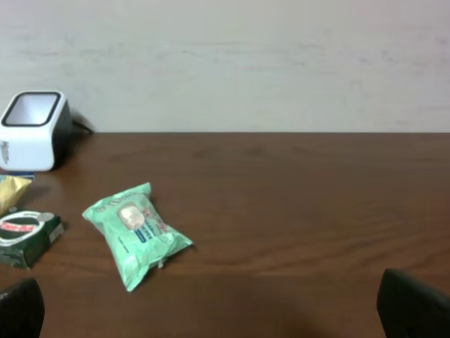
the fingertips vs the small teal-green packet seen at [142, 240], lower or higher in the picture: lower
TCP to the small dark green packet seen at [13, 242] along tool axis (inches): 7.8
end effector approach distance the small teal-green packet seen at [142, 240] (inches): 7.6
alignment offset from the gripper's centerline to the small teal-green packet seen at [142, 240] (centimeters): 5.9 left and 11.1 down
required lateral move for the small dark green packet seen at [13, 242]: left
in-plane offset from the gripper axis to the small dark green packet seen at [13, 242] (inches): 7.4 left and 4.6 down
